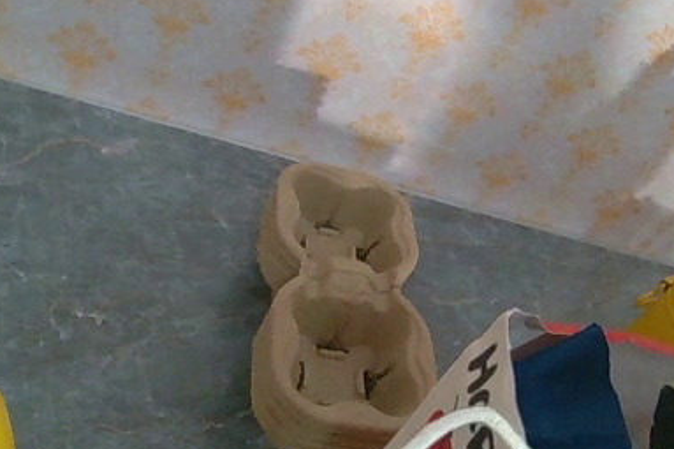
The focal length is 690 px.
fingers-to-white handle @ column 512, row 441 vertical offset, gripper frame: down by 88 mm
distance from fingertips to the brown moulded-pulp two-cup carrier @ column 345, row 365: 381 mm
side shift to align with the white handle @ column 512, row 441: right by 54 mm
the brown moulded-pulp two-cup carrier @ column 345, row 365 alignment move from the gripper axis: right by 12 mm, down by 249 mm
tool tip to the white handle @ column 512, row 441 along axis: 78 mm
